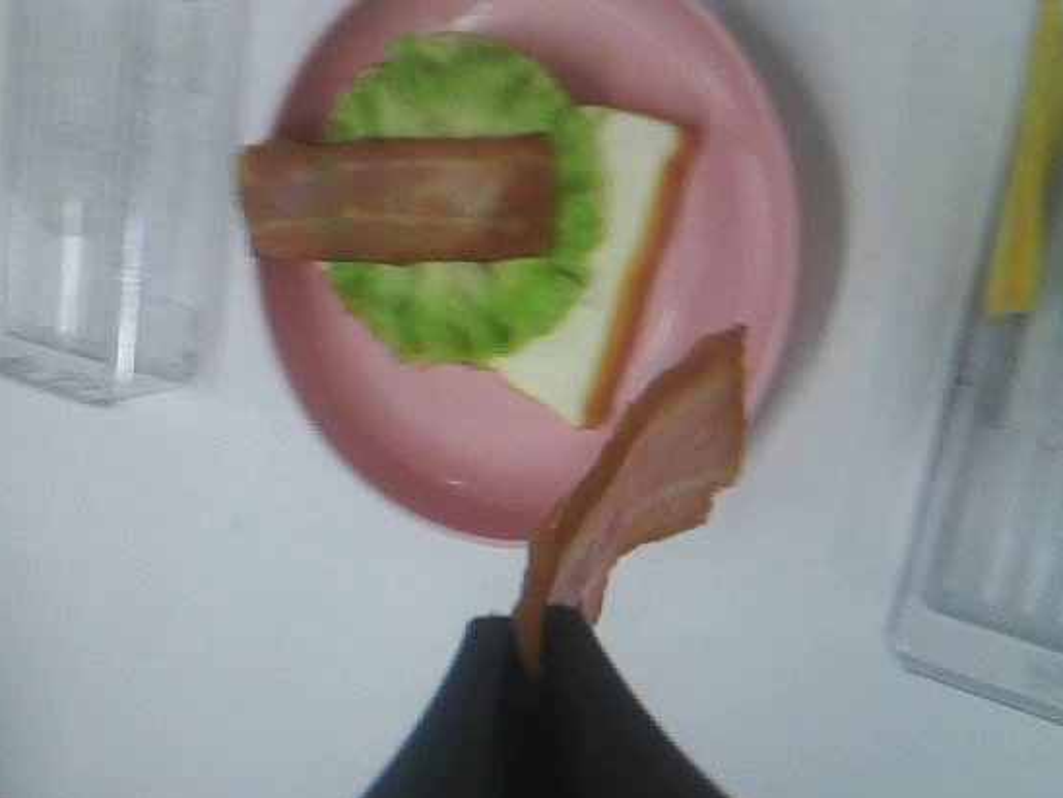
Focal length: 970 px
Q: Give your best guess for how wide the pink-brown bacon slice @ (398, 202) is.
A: about 0.043 metres
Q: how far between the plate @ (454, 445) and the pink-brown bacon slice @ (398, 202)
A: about 0.094 metres
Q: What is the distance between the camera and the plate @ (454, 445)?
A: about 0.376 metres
